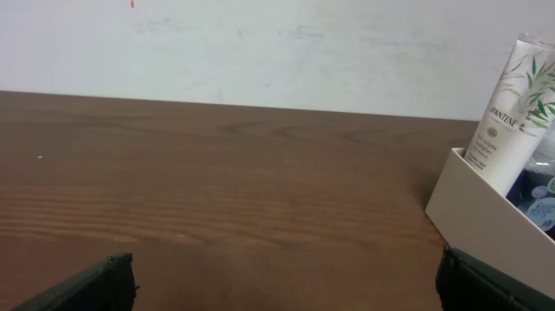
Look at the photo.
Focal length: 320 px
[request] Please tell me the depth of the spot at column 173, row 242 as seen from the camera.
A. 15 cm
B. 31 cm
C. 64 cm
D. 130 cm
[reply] B. 31 cm
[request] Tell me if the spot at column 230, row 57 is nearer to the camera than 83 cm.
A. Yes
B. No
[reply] A. Yes
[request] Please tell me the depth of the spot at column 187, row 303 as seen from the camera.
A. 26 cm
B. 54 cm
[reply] A. 26 cm
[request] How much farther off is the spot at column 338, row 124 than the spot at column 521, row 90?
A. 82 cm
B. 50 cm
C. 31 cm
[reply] C. 31 cm
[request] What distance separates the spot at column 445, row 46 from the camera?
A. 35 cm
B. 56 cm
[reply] B. 56 cm
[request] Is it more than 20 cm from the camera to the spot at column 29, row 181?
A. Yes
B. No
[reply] A. Yes
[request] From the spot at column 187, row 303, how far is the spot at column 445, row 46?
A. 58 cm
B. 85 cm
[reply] A. 58 cm
